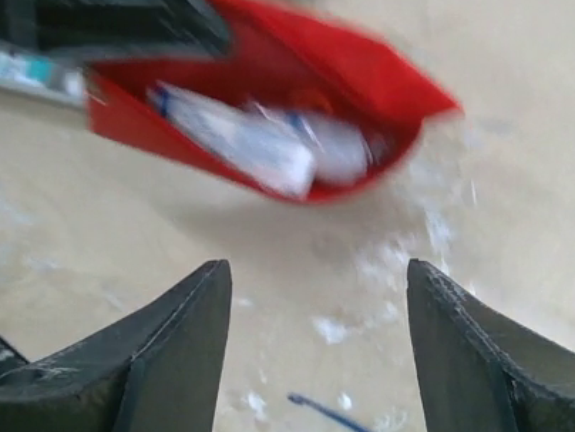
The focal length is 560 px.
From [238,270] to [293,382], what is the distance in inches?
3.41

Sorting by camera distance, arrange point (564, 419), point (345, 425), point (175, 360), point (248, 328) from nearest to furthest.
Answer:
1. point (564, 419)
2. point (175, 360)
3. point (345, 425)
4. point (248, 328)

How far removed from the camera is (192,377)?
0.357 feet

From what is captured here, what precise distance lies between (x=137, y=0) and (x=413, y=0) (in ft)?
0.95

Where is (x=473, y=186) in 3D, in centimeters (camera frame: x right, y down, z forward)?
(13.3, -2.1, 39.2)

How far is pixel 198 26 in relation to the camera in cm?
22.4

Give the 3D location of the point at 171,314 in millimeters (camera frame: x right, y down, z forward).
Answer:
(-21, 18, 105)

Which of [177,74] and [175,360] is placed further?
[177,74]

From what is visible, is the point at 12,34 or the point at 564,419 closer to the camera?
the point at 564,419

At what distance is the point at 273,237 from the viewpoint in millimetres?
404

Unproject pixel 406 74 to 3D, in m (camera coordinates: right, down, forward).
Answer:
(0.051, -0.061, 0.238)

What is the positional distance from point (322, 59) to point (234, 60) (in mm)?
42

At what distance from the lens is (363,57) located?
235 mm

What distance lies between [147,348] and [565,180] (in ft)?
1.22

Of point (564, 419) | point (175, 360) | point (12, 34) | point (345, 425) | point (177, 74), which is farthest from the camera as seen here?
point (345, 425)

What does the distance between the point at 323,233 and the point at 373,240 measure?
0.117 ft

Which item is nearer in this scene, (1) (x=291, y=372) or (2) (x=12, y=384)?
(2) (x=12, y=384)

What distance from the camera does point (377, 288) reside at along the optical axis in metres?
0.38

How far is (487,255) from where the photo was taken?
378 mm

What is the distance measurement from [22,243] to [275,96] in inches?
10.64

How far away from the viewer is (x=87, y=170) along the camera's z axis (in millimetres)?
440

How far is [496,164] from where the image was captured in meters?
0.39

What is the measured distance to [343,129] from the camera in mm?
262
